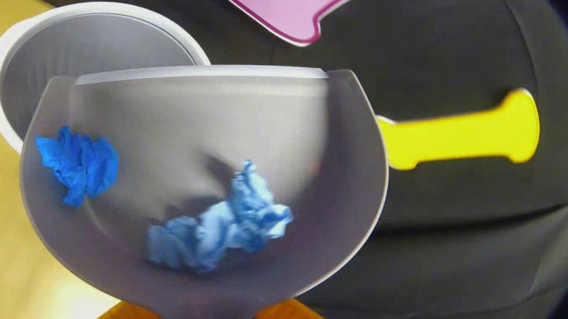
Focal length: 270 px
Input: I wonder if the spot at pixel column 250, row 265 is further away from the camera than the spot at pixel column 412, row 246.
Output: No
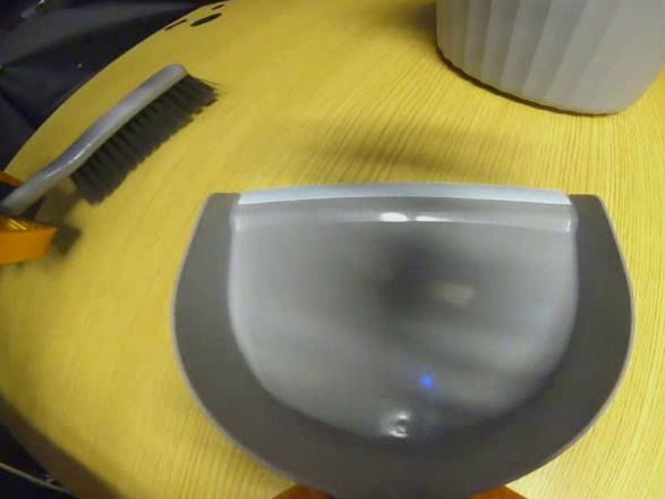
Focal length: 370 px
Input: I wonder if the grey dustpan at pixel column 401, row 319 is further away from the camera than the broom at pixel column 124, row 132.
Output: No
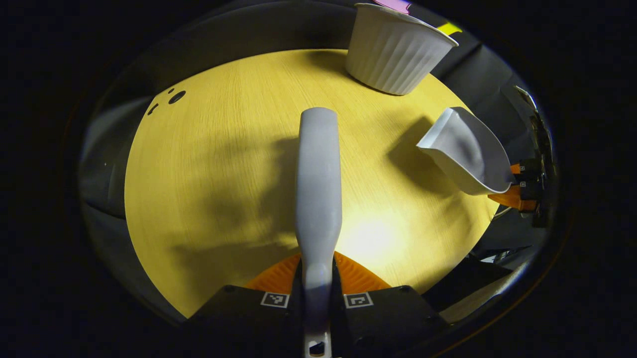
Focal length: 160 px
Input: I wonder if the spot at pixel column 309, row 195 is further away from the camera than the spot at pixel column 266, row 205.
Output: No
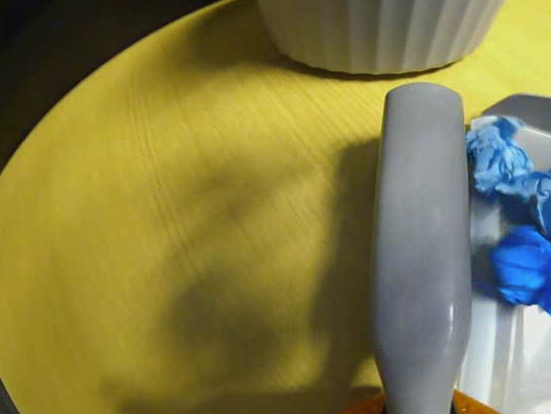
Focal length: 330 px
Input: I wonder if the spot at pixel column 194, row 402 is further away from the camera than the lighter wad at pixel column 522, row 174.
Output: Yes
